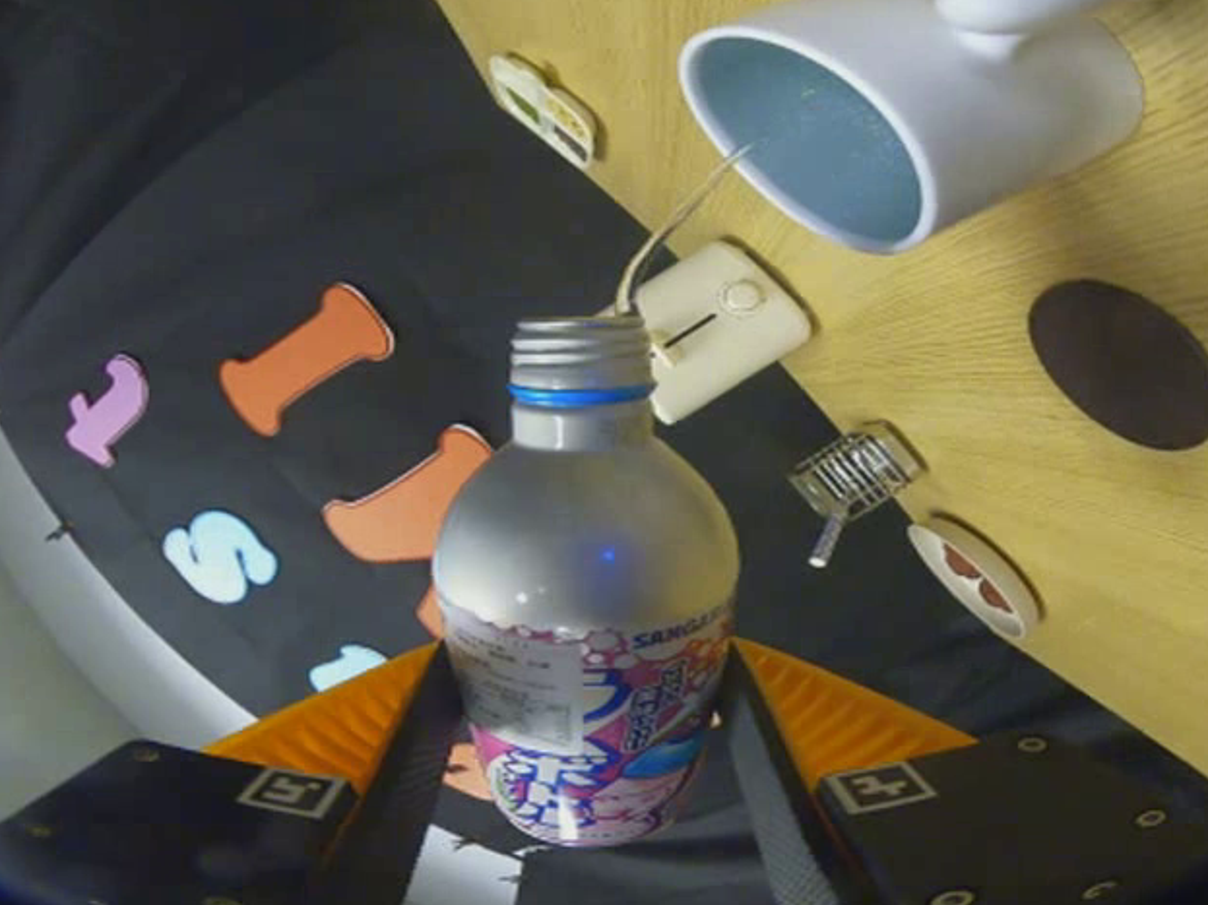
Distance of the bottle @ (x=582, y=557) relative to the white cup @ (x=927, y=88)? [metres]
About 0.106 m
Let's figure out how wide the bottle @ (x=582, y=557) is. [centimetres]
About 5.7 cm
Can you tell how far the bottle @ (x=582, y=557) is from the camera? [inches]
About 4.1 in
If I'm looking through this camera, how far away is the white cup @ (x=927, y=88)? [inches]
About 2.9 in
